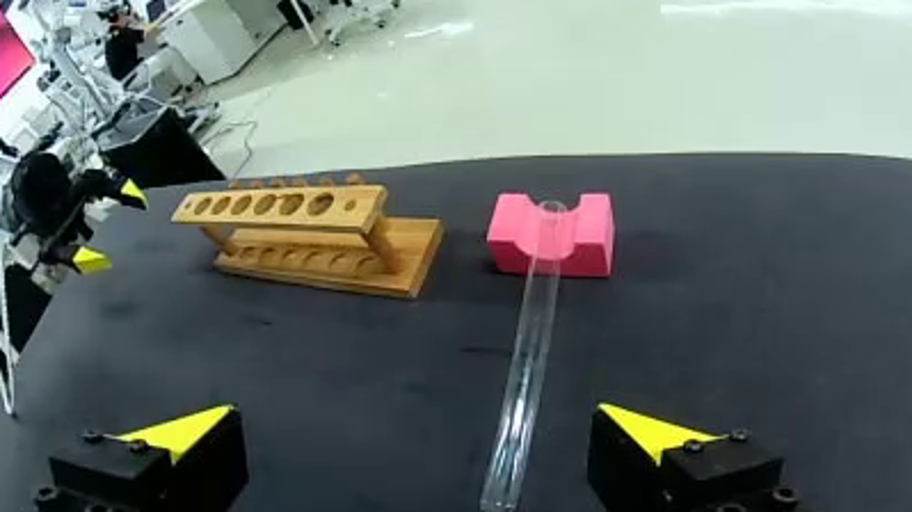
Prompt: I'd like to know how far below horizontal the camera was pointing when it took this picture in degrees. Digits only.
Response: 47

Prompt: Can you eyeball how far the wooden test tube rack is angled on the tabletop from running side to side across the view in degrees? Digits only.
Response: 15

